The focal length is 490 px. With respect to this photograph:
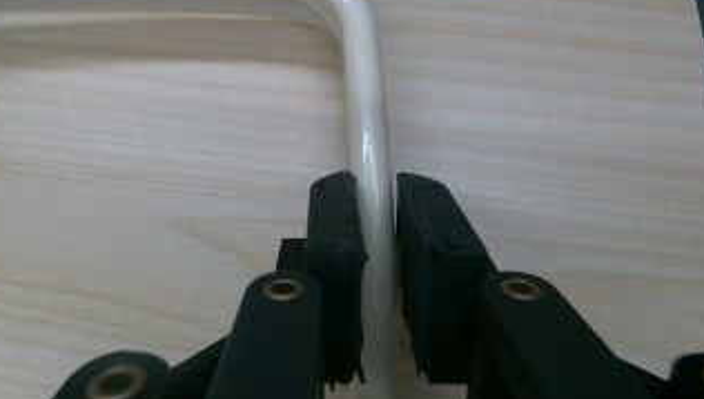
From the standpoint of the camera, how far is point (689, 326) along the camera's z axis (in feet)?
0.391

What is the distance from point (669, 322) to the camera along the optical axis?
0.119 meters

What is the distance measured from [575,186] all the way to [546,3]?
6.2 cm

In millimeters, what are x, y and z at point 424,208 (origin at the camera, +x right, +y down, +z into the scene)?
(13, 2, 89)

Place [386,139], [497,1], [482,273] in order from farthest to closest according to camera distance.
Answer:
[497,1]
[386,139]
[482,273]

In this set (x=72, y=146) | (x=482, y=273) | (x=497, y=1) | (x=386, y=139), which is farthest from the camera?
(x=497, y=1)

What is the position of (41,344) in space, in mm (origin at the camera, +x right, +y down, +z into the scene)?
(-74, 35, 113)

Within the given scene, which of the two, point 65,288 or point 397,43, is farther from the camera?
point 397,43

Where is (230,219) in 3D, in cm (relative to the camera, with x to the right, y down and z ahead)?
(-3.2, 0.5, 12.5)

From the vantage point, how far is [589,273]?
0.404 feet

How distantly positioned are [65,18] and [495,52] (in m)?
0.134

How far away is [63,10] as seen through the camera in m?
0.146

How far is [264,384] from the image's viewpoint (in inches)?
2.16

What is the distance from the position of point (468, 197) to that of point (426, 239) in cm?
5.3

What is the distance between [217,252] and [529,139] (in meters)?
0.090

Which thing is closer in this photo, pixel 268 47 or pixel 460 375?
pixel 460 375

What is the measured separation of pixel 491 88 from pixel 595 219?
46 millimetres

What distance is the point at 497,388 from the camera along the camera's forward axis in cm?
7.1

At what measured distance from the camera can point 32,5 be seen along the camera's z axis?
5.78 inches

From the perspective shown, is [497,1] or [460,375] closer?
[460,375]

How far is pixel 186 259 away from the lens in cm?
12.1

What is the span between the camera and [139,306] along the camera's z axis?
0.117 metres

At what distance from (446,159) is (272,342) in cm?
8.5
